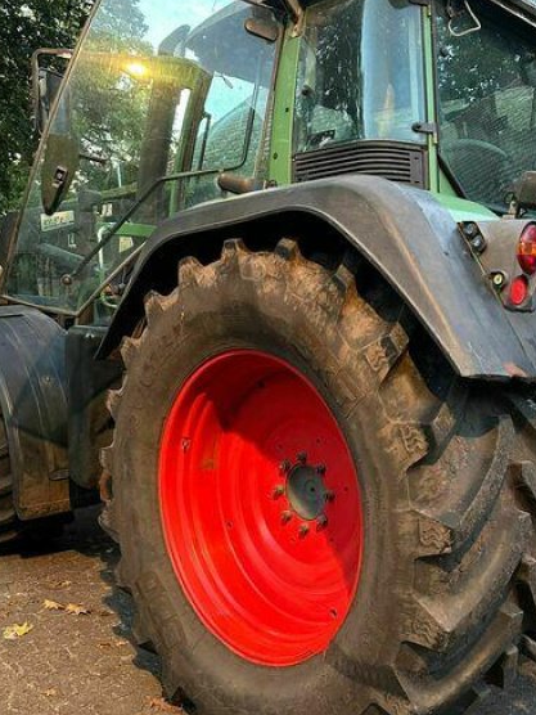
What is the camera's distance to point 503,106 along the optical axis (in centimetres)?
311

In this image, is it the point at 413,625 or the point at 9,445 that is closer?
the point at 413,625

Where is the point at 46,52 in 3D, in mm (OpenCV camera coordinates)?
(-970, -1336, 3493)

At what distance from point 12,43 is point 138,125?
10.7m

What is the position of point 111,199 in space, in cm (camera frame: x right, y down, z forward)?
(-69, -69, 346)

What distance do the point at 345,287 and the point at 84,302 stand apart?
190 centimetres

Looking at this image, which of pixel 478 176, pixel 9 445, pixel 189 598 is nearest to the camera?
pixel 189 598

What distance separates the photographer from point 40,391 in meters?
3.70

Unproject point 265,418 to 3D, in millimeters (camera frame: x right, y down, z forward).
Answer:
(-8, 212, 2642)

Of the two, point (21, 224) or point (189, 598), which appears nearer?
point (189, 598)

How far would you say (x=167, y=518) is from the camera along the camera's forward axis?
99.4 inches

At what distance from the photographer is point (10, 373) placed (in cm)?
371

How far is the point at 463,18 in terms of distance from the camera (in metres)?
2.85

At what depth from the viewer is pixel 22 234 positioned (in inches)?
154

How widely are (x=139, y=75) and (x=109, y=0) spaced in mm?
294

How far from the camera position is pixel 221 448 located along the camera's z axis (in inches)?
105

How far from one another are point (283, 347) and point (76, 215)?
183cm

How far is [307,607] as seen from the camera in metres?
2.43

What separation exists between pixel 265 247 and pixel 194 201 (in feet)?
3.57

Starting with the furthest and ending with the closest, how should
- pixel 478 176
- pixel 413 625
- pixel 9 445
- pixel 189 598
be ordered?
pixel 9 445, pixel 478 176, pixel 189 598, pixel 413 625

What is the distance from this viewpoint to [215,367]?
2.40m

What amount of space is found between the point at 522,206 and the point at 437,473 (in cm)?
134

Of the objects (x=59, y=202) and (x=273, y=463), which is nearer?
(x=273, y=463)
